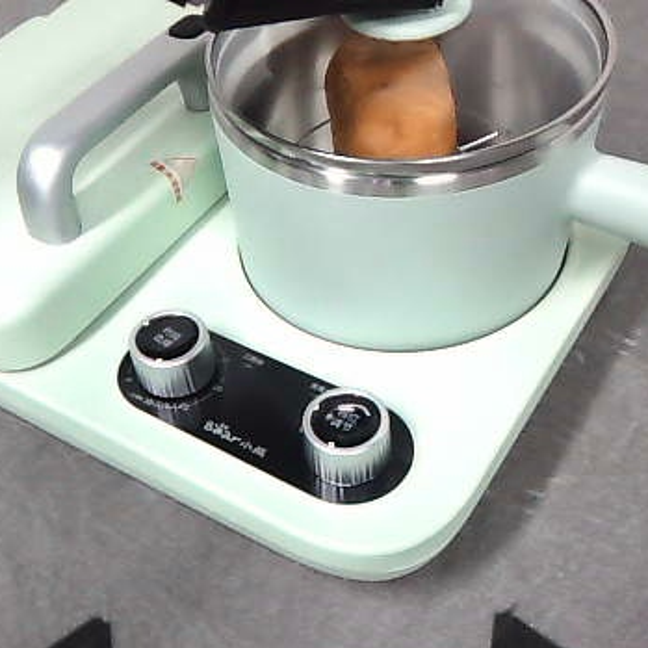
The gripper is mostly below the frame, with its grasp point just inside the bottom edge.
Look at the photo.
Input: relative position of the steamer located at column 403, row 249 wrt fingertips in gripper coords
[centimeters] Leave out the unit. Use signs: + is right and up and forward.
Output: (3.8, 2.7, 21.1)
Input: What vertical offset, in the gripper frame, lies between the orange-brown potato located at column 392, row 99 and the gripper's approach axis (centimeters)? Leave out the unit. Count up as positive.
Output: 7.9
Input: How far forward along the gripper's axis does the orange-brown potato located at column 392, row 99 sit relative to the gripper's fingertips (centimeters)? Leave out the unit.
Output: 24.8
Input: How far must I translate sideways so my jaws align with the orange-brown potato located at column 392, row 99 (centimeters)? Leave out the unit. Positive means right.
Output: 3.6
